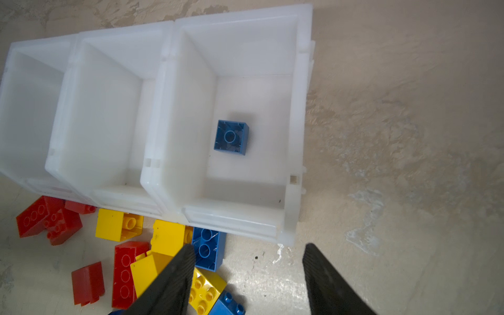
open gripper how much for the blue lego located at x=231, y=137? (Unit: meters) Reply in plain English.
That'd be about 0.035m.
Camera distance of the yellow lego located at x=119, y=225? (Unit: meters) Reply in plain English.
0.210m or so.
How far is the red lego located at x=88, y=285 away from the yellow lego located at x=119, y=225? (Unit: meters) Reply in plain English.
I get 0.102m.
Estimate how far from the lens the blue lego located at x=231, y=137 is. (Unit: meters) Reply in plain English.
I'd estimate 0.200m.
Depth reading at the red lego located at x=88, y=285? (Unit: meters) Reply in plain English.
Depth: 0.232m.
